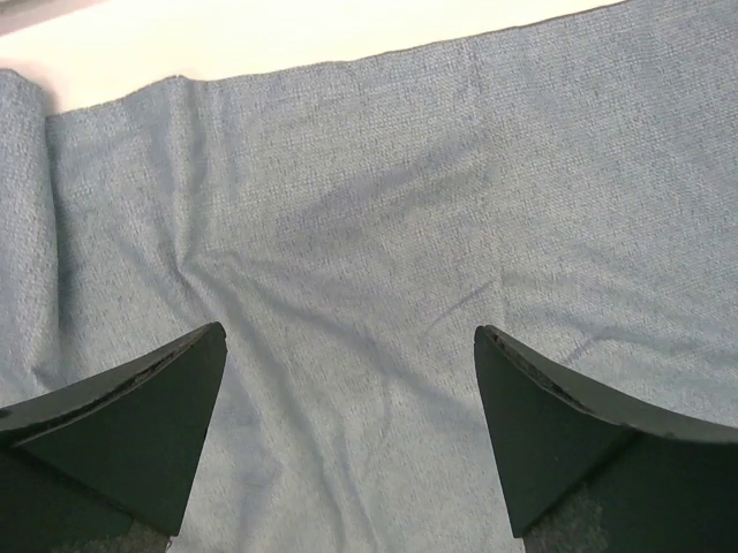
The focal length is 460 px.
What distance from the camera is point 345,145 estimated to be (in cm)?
30.1

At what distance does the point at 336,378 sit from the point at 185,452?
0.685 ft

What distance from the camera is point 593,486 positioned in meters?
0.072

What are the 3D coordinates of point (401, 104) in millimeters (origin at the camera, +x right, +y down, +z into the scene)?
(23, -118, 301)

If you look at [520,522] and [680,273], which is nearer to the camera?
[520,522]

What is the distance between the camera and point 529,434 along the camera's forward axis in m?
0.099

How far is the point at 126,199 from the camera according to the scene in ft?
0.944

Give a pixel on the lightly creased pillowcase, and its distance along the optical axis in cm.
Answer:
(404, 220), 31.3 cm

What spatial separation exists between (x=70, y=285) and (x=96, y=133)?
100 millimetres

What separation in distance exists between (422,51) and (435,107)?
0.037 meters

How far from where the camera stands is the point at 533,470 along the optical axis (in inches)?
3.82

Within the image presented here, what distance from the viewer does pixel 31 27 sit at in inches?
10.84

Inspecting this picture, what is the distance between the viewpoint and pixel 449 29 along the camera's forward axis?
300mm

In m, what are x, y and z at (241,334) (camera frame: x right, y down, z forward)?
(-0.085, 0.036, 0.307)

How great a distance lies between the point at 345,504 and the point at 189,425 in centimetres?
25.3

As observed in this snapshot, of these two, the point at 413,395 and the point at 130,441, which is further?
the point at 413,395

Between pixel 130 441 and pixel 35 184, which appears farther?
pixel 35 184

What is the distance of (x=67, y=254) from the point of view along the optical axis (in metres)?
0.292
